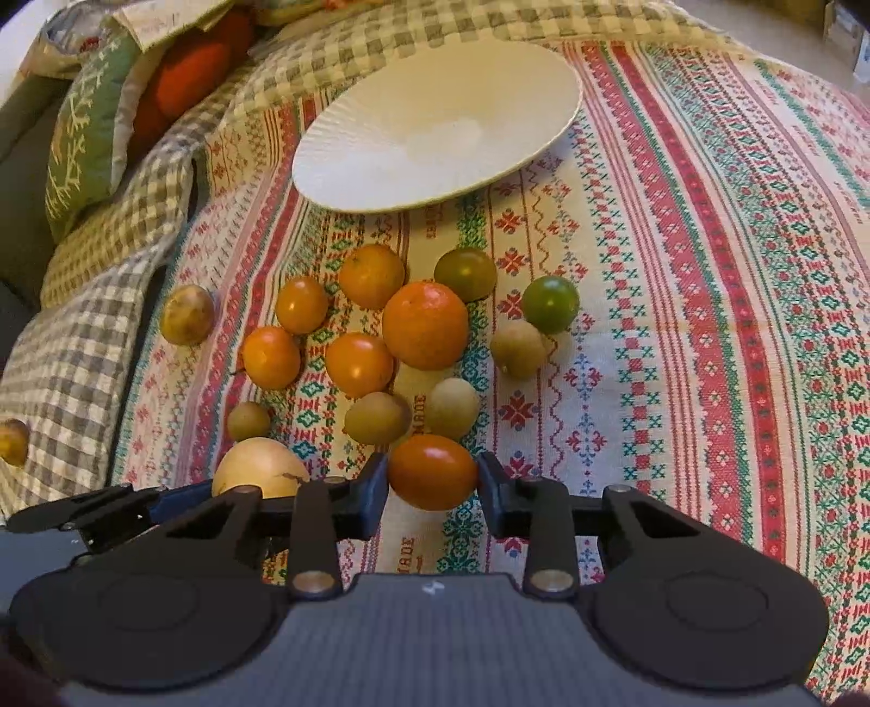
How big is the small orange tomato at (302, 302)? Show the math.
Actual size ~ 3.6 cm
Endpoints: (295, 334), (309, 277)
Apparent size = sqrt((309 - 295)**2 + (334 - 277)**2) = 59 px
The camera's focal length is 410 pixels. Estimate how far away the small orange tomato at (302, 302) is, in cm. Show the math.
Depth = focal length * actual size / apparent size = 410 * 3.6 / 59 = 25.0 cm
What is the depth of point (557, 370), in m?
0.186
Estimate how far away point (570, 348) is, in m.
0.188
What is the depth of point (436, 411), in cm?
18.1
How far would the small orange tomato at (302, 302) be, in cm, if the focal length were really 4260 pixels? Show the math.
Depth = focal length * actual size / apparent size = 4260 * 3.6 / 59 = 259.9 cm
